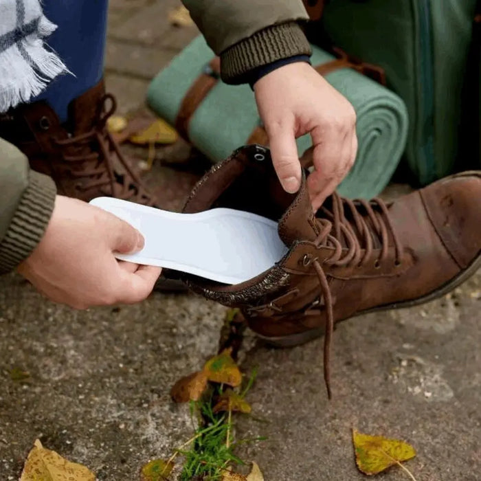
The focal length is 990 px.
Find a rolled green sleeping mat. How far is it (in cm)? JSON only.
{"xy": [242, 115], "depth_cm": 129.4}
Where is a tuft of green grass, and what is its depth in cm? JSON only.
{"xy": [211, 438], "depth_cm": 104.2}
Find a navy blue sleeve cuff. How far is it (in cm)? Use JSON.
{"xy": [274, 66], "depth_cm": 104.1}
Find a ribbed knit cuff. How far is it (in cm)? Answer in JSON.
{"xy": [262, 51], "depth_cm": 104.2}
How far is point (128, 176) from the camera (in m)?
1.261
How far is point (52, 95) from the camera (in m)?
1.135
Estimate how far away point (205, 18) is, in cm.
107.2
